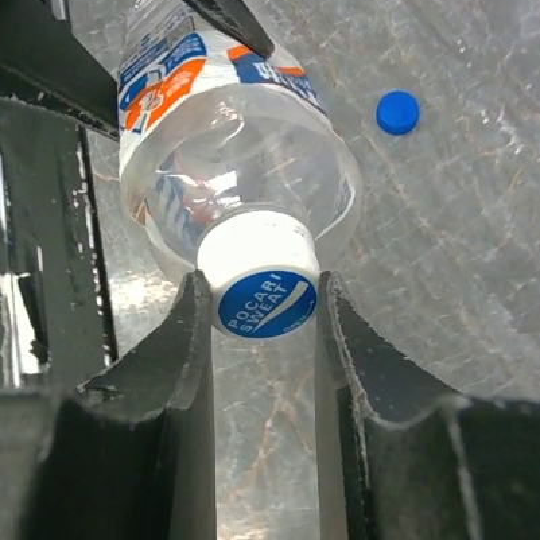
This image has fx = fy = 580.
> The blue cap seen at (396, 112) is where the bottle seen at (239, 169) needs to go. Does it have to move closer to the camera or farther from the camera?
farther
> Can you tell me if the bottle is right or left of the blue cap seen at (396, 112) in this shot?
left
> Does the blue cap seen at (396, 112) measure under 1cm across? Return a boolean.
false
